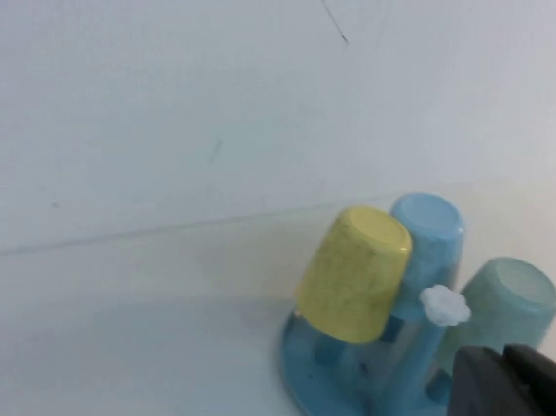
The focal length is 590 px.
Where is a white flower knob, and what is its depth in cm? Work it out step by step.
Location: (444, 305)
Edge pixels: (435, 285), (454, 324)
Span in the image = √((454 − 435)² + (324 − 285)²) = 43 px
Physical span ≈ 2.9 cm
Distance from the camera = focal length × physical span / span in the image = 590 × 2.9 / 43 = 39.8 cm
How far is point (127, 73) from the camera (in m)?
0.472
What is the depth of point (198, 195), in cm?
59.5
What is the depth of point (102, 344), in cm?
47.6
